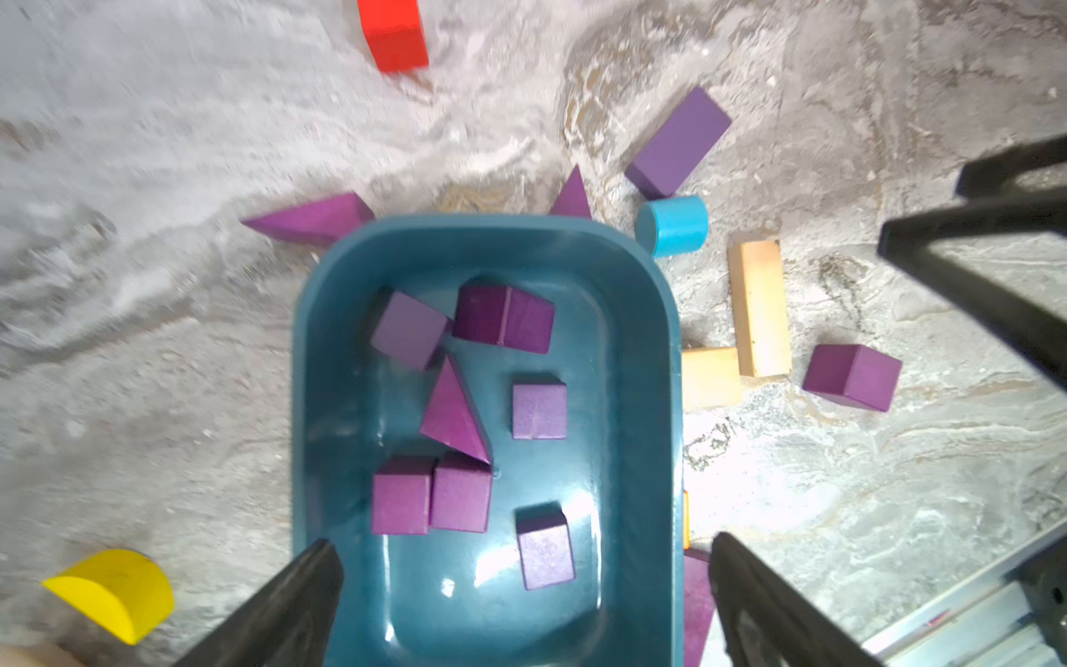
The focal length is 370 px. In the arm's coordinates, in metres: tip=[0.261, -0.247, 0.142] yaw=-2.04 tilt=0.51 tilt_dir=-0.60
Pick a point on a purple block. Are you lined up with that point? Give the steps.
Purple block: pixel (668, 158)
Going straight down, the gripper lands at: (509, 441)
Error right in the image: about 0.090 m
Error up in the image: about 0.152 m
Image right, in the arm's axes = (cos(yaw), sin(yaw)) = (cos(-2.04), sin(-2.04)) = (-0.452, -0.892)
Image up, in the arm's axes = (-sin(yaw), cos(yaw)) = (0.892, -0.452)
Move = error right * image right + error up * image up = 0.090 * (-0.452, -0.892) + 0.152 * (0.892, -0.452) = (0.095, -0.149) m
Target = tip + move = (0.261, -0.247) + (0.095, -0.149) = (0.356, -0.396) m
Distance to move = sqrt(0.095^2 + (-0.149)^2) = 0.177 m
Lined up (within 0.02 m)? 0.177 >= 0.02, so no
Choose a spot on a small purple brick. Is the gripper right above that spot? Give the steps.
Small purple brick: pixel (546, 554)
Going straight down, the gripper lands at: (509, 441)
Error right in the image: about 0.020 m
Error up in the image: about -0.056 m
Image right, in the arm's axes = (cos(yaw), sin(yaw)) = (cos(-2.04), sin(-2.04)) = (-0.452, -0.892)
Image up, in the arm's axes = (-sin(yaw), cos(yaw)) = (0.892, -0.452)
Move = error right * image right + error up * image up = 0.020 * (-0.452, -0.892) + (-0.056) * (0.892, -0.452) = (-0.059, 0.007) m
Target = tip + move = (0.261, -0.247) + (-0.059, 0.007) = (0.202, -0.240) m
Distance to move = sqrt((-0.059)^2 + 0.007^2) = 0.059 m
Lined up (within 0.02 m)? 0.059 >= 0.02, so no
